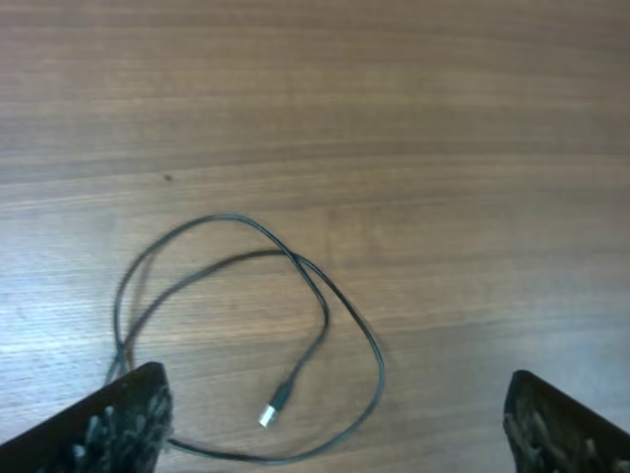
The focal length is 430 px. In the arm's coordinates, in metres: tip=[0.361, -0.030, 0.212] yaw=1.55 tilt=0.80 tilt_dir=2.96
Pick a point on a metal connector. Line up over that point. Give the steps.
Metal connector: at (268, 415)
Going straight down, the gripper lands at: (289, 385)
Error right in the image ≈ -0.014 m
Error up in the image ≈ -0.020 m
Image right, in the arm's axes = (cos(yaw), sin(yaw)) = (cos(1.55), sin(1.55)) = (0.021, 1.000)
Image up, in the arm's axes = (-sin(yaw), cos(yaw)) = (-1.000, 0.021)
Move = error right × image right + error up × image up = -0.014 × (0.021, 1.000) + (-0.020) × (-1.000, 0.021) = (0.020, -0.014) m
Goal = tip + move = (0.361, -0.030) + (0.020, -0.014) = (0.381, -0.044) m
Length of the move = √(0.020² + (-0.014)²) = 0.024 m
Lined up already (within 0.02 m)? 0.024 ≥ 0.02, so no
